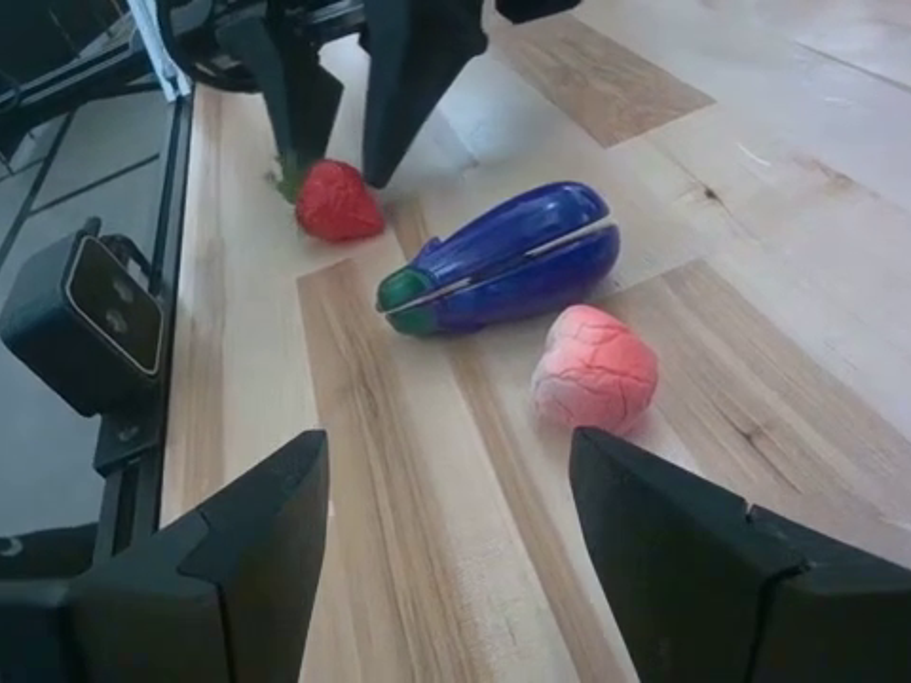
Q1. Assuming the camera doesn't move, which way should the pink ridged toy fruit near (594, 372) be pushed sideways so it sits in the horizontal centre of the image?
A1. left

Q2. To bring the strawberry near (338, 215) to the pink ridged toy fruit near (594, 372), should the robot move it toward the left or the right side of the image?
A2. right

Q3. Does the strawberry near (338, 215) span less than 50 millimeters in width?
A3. yes

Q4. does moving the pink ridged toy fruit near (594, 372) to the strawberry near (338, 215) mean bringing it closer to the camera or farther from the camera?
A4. farther

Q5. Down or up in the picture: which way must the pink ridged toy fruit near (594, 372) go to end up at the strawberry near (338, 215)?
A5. up

